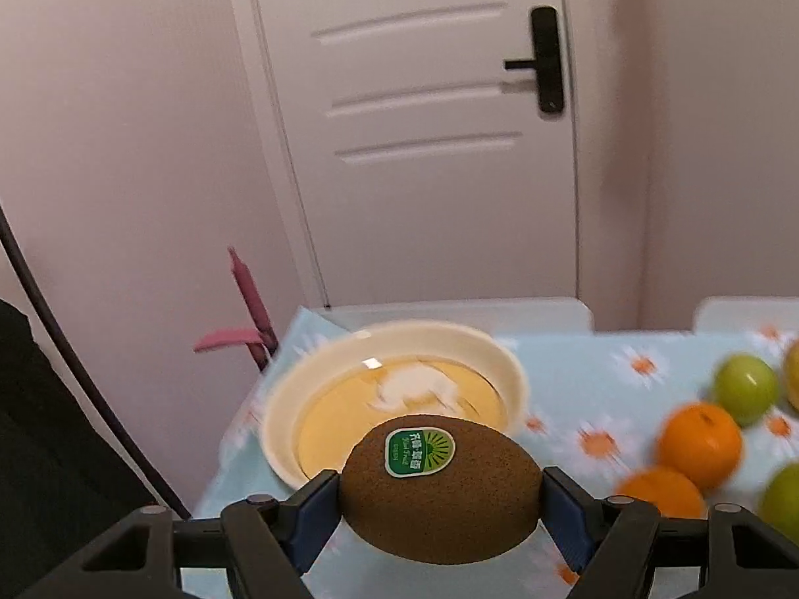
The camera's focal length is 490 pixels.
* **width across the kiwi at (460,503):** 5.8 cm
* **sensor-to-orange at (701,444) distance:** 27.3 cm
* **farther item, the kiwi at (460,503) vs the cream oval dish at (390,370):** the cream oval dish
